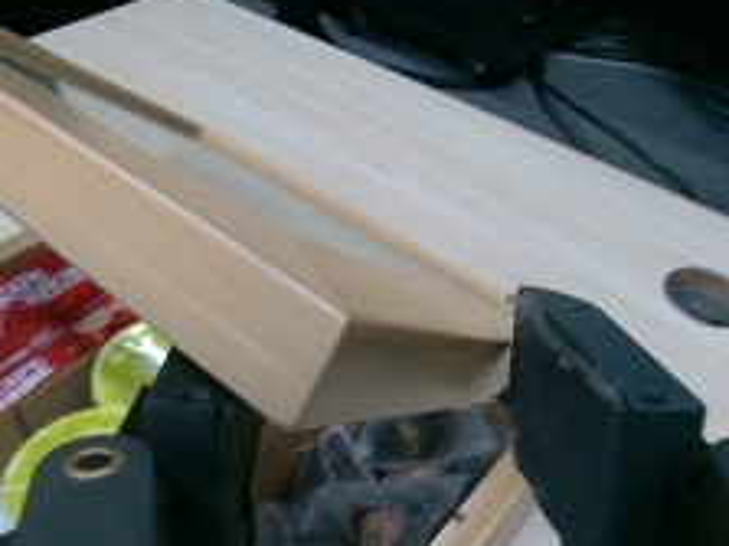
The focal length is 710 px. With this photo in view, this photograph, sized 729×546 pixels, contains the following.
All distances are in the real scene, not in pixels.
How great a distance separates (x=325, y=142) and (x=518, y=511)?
320mm

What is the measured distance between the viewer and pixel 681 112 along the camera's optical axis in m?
1.893

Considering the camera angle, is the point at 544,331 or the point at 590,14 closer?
the point at 544,331

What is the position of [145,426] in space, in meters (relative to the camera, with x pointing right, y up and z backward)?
(-0.021, -0.015, -0.068)

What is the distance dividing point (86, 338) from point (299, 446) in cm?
9.0

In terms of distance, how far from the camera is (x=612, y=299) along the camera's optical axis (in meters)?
0.410

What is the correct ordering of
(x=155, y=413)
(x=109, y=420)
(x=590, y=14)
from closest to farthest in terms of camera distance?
(x=155, y=413) → (x=109, y=420) → (x=590, y=14)

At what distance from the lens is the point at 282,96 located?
0.550 m

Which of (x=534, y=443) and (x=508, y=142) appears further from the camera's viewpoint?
(x=508, y=142)

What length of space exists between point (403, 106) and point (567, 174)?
13.6 cm

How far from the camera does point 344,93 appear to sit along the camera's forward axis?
1.840 feet

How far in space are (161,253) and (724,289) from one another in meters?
0.424

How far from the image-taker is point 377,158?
0.497 metres

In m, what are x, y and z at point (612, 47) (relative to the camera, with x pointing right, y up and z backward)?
(0.724, 0.659, -2.136)

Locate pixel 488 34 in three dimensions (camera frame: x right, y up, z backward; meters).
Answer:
(0.302, 0.585, -1.777)

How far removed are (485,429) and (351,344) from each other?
0.695 feet

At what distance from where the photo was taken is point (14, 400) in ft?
0.787

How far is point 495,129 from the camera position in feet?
1.771

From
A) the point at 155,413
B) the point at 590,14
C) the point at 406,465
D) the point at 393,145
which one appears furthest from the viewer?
the point at 590,14

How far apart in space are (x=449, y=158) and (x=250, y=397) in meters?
0.455

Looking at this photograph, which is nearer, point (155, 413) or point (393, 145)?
point (155, 413)

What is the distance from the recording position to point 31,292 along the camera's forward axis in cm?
27.3

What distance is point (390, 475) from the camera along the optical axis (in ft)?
0.814
